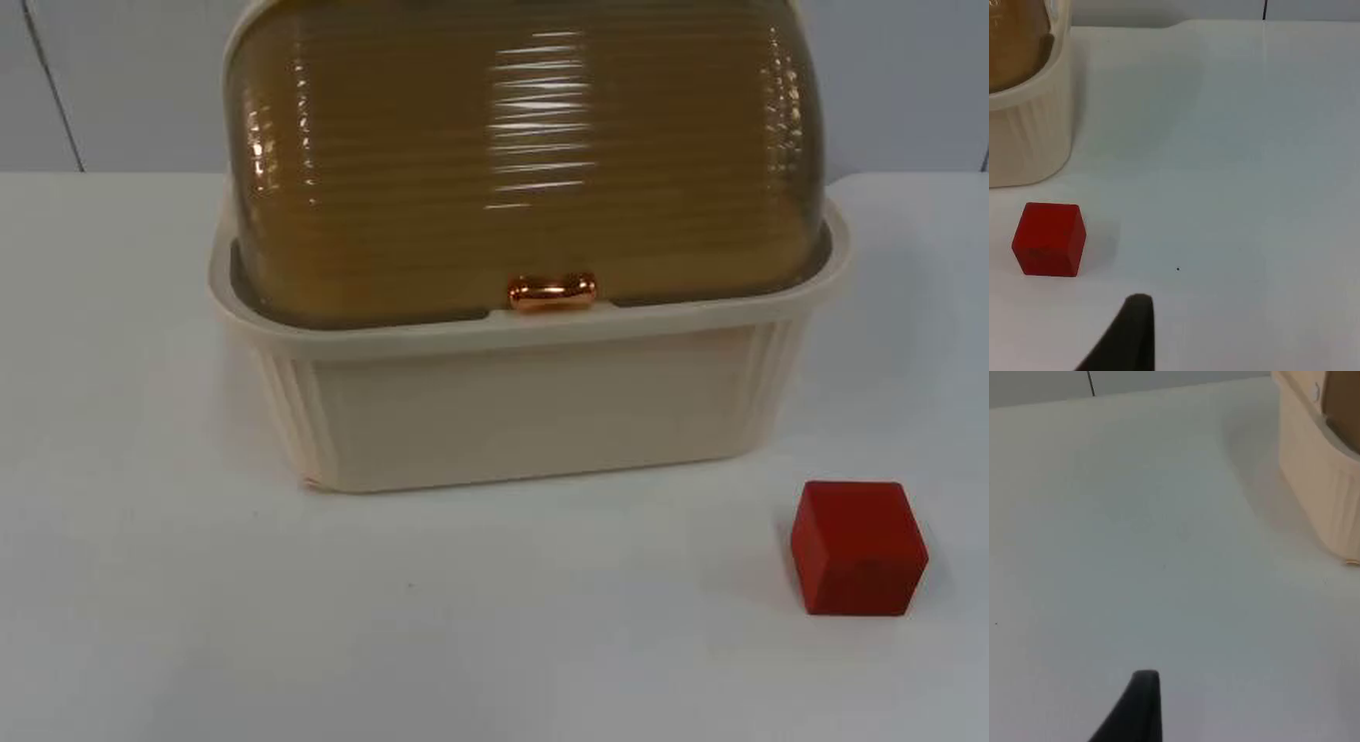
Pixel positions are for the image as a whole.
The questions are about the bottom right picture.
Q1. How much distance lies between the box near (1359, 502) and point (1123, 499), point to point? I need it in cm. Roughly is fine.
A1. 27 centimeters.

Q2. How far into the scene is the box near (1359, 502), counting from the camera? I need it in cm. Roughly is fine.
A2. 43 centimeters.

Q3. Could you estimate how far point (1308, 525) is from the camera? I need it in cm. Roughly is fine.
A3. 53 centimeters.

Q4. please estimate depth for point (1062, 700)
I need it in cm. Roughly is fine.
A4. 41 centimeters.

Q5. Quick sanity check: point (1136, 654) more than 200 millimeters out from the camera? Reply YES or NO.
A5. YES.

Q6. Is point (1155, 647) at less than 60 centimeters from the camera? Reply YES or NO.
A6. YES.

